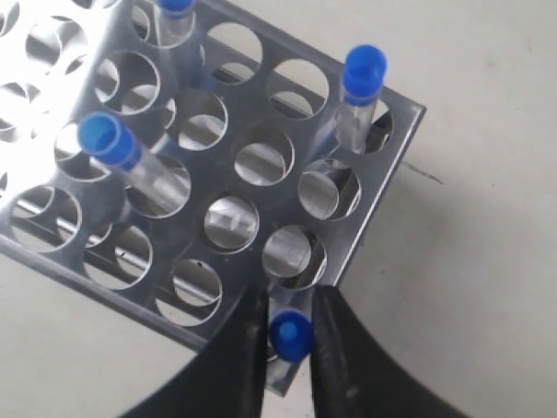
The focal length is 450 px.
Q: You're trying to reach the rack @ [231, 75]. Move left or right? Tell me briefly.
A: The rack @ [231, 75] is positioned to the gripper's left.
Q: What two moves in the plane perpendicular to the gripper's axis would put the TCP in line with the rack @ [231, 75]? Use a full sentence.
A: Move the gripper 2.1 cm to the left and 5.6 cm up.
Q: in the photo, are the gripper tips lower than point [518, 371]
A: No.
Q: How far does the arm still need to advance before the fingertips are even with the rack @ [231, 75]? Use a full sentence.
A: Only counting the approach direction, the rack @ [231, 75] is forward of the fingertip plane by 6.7 cm.
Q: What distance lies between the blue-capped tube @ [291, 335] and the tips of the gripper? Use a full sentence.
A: The gap between the jaw tips and the blue-capped tube @ [291, 335] is about 1.1 cm.
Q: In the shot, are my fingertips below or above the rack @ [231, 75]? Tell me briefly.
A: In the shot, the fingertips are below the rack @ [231, 75].
